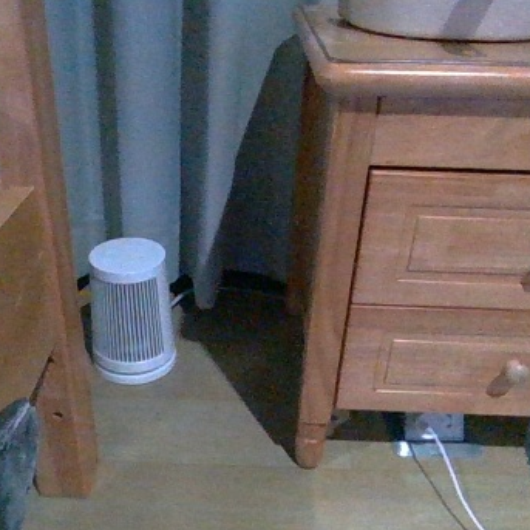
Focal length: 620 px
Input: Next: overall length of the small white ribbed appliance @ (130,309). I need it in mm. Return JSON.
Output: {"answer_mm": 220}
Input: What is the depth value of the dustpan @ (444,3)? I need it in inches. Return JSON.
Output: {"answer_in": 23.3}
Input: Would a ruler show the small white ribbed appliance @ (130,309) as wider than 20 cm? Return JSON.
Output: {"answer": false}
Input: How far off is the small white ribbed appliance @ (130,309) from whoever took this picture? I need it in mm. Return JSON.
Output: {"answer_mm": 867}
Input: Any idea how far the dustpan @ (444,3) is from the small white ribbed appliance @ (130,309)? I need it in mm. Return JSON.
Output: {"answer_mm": 535}
